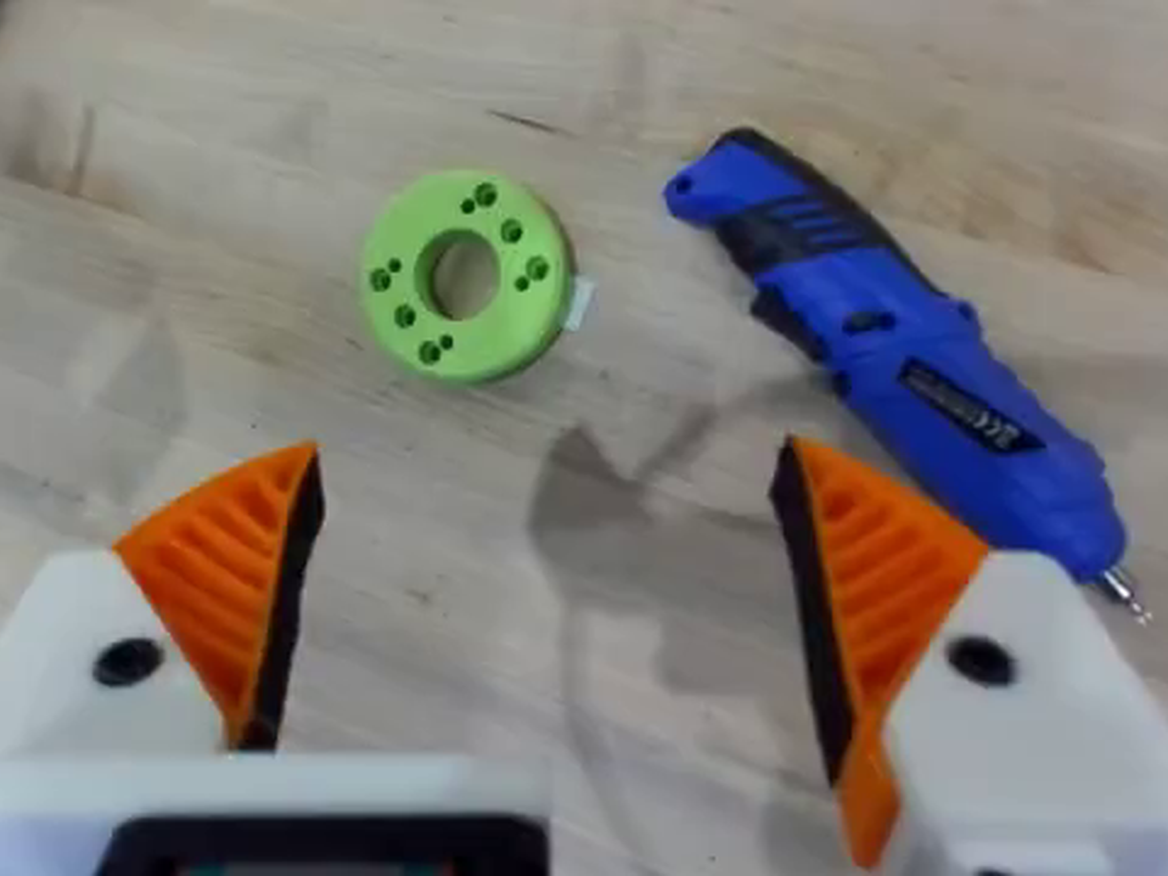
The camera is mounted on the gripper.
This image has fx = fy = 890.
Judging from the image, the screwdriver is about twenty-three centimetres long.
From the look of it, the round disc is thirty-nine centimetres from the camera.
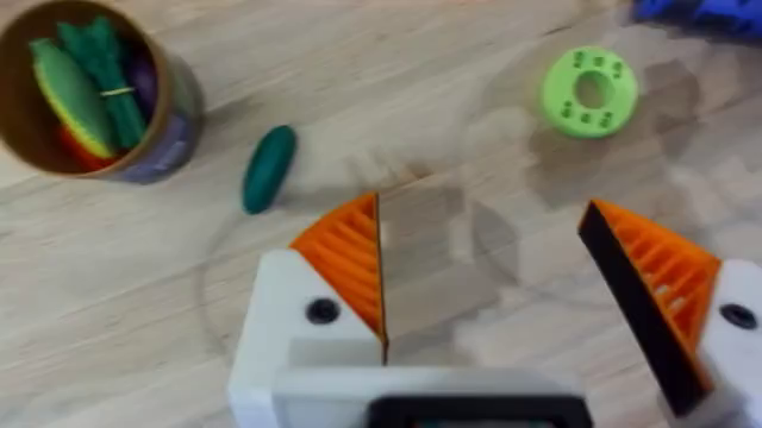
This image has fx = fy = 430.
Judging from the image, the vegetable is about nine centimetres long.
From the look of it, the vegetable is forty-one centimetres from the camera.
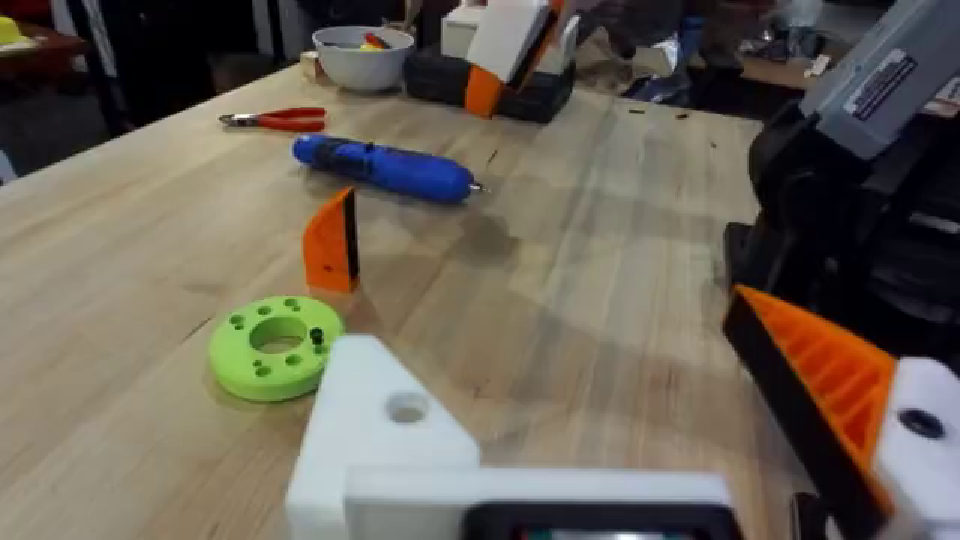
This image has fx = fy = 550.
Judging from the image, the blue screwdriver is about twenty-two centimetres long.
From the look of it, the blue screwdriver is fifty-seven centimetres from the camera.
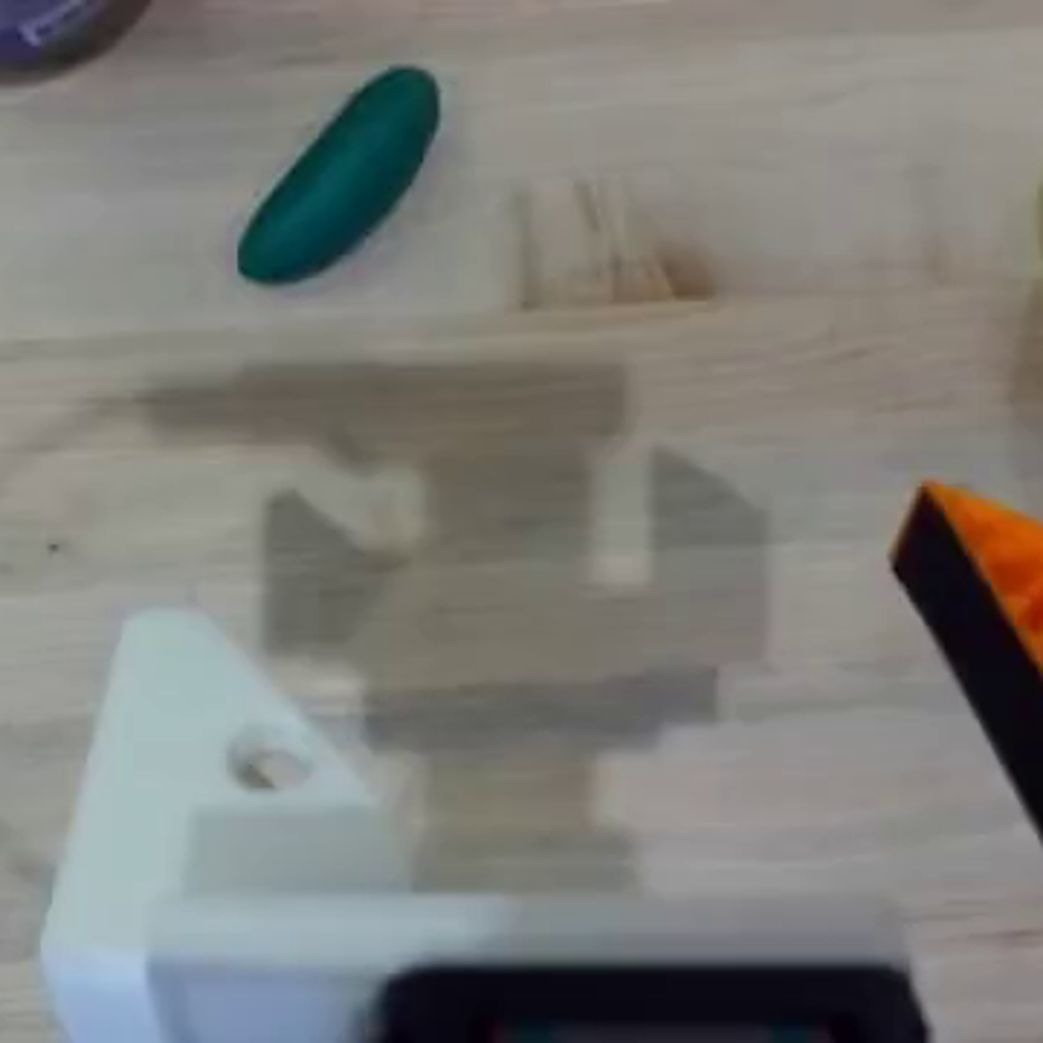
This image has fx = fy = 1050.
Judging from the image, the dark green vegetable is about ten centimetres long.
From the look of it, the dark green vegetable is thirty-seven centimetres from the camera.
